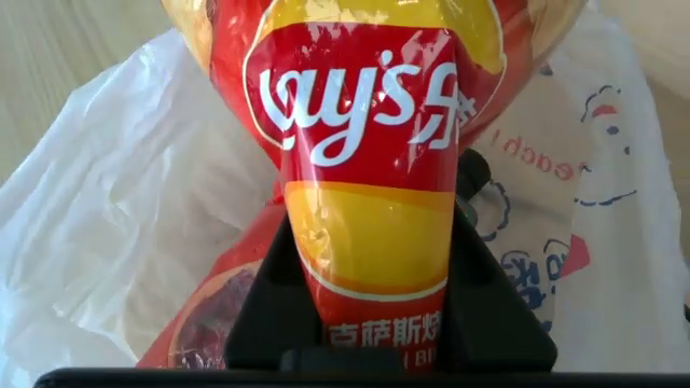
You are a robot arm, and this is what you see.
**Check: the surface at (150,52) nearer than 0.3 m to camera?**
yes

**Measure the straight-line distance from the surface at (566,333) to the surface at (168,192). Answer in m. Answer in a sentence.**
A string stretched from the surface at (566,333) to the surface at (168,192) would measure 0.254 m.

**Estimate the distance between the camera and the surface at (168,192). Answer in m. Answer in a sentence.**
Measured from the camera, the surface at (168,192) is 0.195 m away.

**what depth is the surface at (427,295) at
Answer in m. Answer in a sentence.**
The depth of the surface at (427,295) is 0.069 m.

**how far away is the surface at (150,52) from the surface at (654,83)
Answer in m. Answer in a sentence.**
In the real scene, the surface at (654,83) and the surface at (150,52) are separated by 0.370 m, point to point.

**How do the surface at (566,333) and the surface at (431,243) compare, which is closer to the camera? Answer in a sentence.**
Between the surface at (566,333) and the surface at (431,243), the one more in the foreground is the surface at (431,243).

